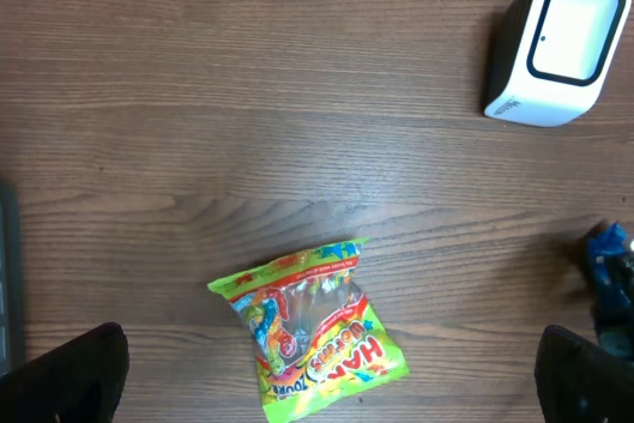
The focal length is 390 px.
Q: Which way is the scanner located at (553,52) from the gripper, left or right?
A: right
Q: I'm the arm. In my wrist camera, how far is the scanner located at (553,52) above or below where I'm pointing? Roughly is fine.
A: up 2 in
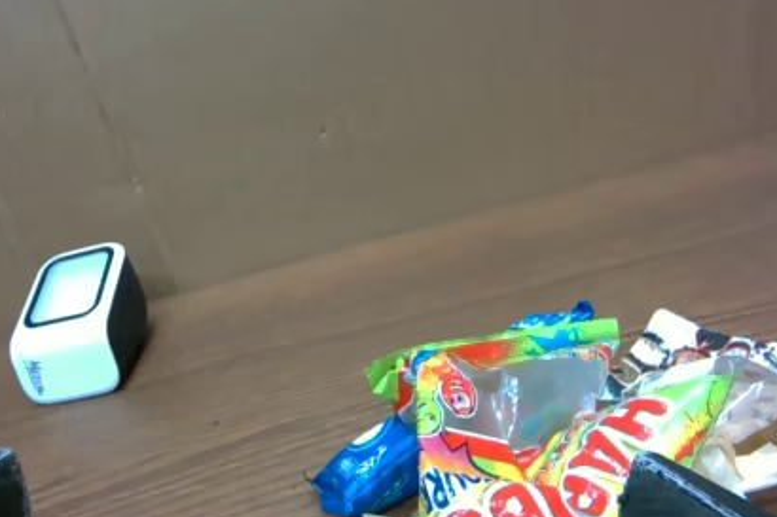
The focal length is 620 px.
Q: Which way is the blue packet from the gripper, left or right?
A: right
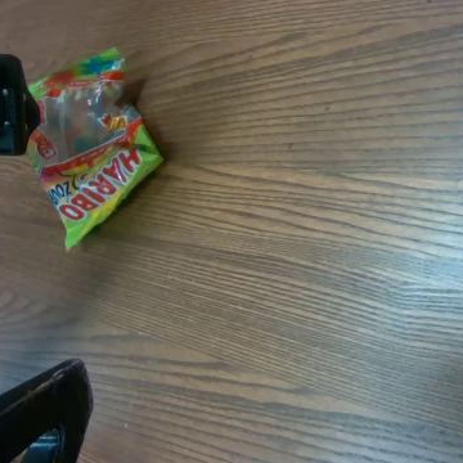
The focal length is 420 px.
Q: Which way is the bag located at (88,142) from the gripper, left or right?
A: left
